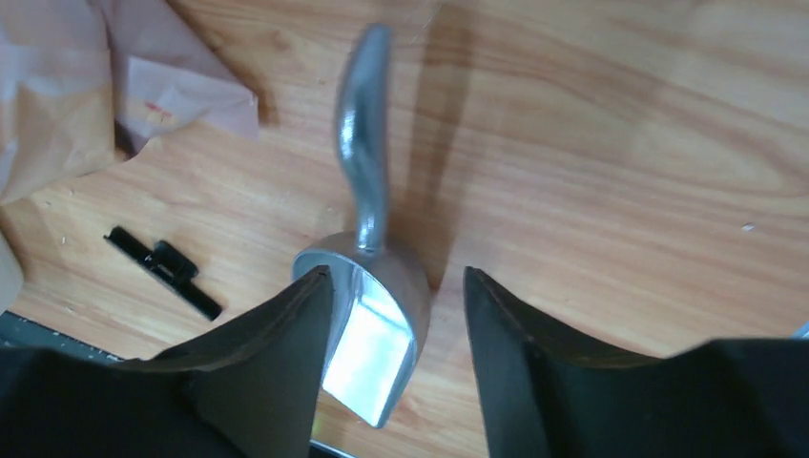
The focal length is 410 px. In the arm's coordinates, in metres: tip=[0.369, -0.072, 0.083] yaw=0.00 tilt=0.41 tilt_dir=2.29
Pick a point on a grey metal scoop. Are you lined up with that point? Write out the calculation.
Grey metal scoop: pixel (383, 260)
Spot straight below the gripper: (427, 190)
Gap right in the picture ≈ -0.013 m
Gap up in the picture ≈ -0.021 m
Picture right, in the arm's axes = (cos(yaw), sin(yaw)) = (cos(0.00), sin(0.00)) = (1.000, 0.000)
Picture up, in the arm's axes = (-sin(yaw), cos(yaw)) = (0.000, 1.000)
Move = gap right × picture right + gap up × picture up = -0.013 × (1.000, 0.000) + (-0.021) × (0.000, 1.000) = (-0.013, -0.021) m
Target = tip + move = (0.369, -0.072) + (-0.013, -0.021) = (0.356, -0.093) m
Distance to move = √((-0.013)² + (-0.021)²) = 0.025 m
Lined up (within 0.02 m)? 0.025 ≥ 0.02, so no
